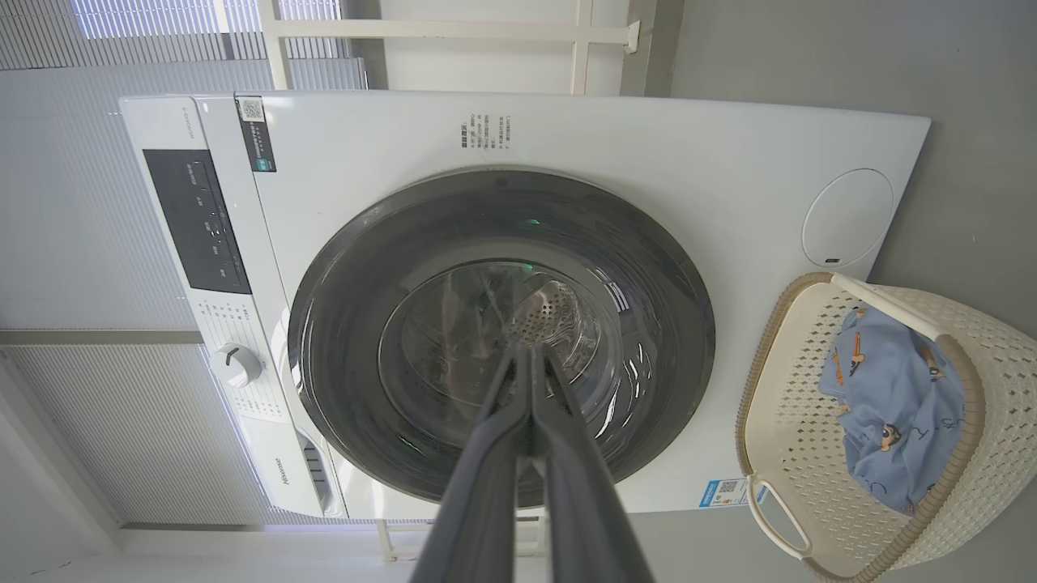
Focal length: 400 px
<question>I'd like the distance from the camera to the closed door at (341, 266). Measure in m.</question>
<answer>approx. 0.376m</answer>
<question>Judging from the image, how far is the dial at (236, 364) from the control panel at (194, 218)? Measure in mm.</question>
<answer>approx. 167mm</answer>
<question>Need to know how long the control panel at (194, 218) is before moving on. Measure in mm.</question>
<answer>approx. 145mm</answer>
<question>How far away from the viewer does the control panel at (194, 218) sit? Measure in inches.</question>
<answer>approx. 15.3in</answer>
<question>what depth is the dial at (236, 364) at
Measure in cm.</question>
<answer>approx. 44.8cm</answer>
